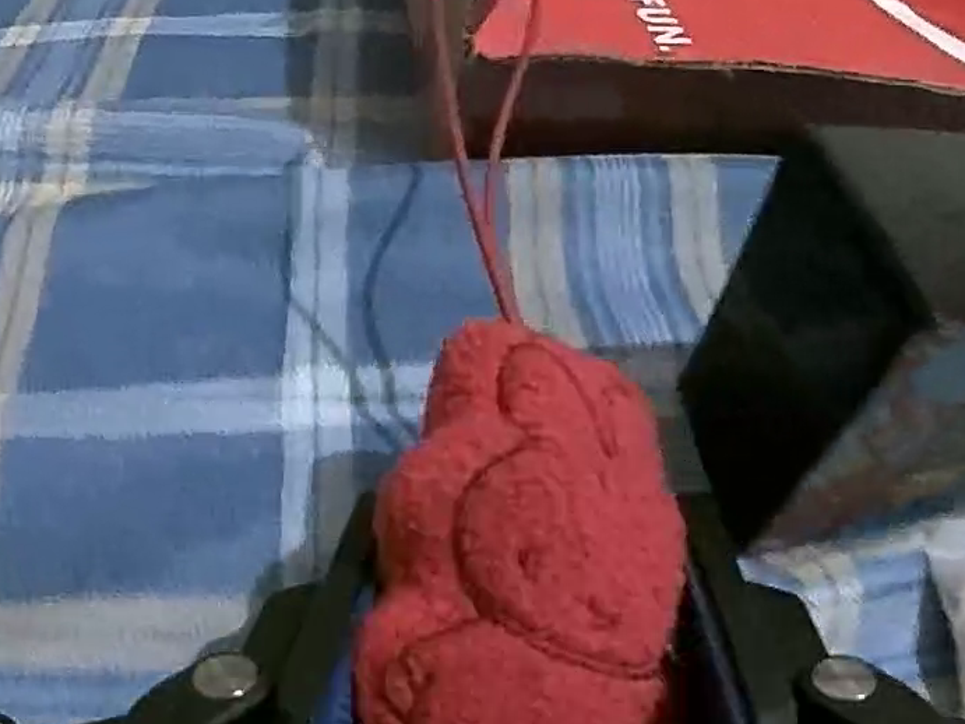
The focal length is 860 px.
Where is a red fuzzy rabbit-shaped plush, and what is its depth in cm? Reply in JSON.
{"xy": [517, 696], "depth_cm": 7.9}
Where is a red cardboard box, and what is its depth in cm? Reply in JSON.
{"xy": [680, 34], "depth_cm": 26.6}
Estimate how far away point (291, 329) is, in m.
0.163
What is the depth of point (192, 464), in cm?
13.9
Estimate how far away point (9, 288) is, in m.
0.158
